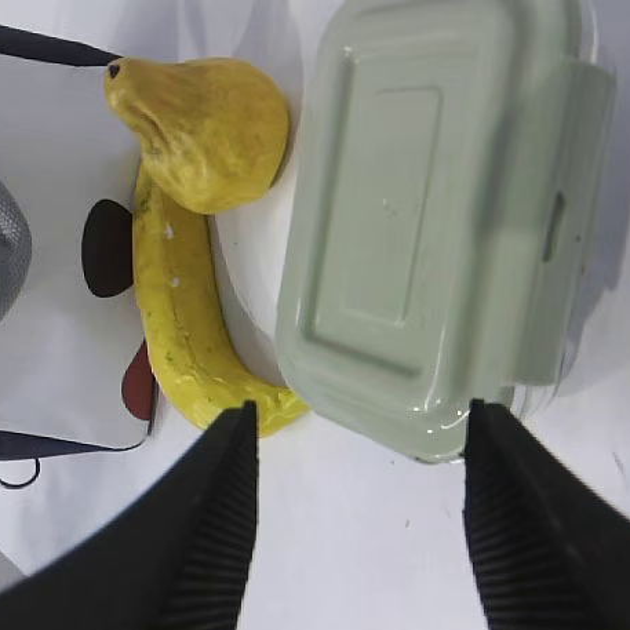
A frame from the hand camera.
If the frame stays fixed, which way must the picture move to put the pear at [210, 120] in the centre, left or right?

right

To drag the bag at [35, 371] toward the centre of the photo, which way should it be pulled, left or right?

right

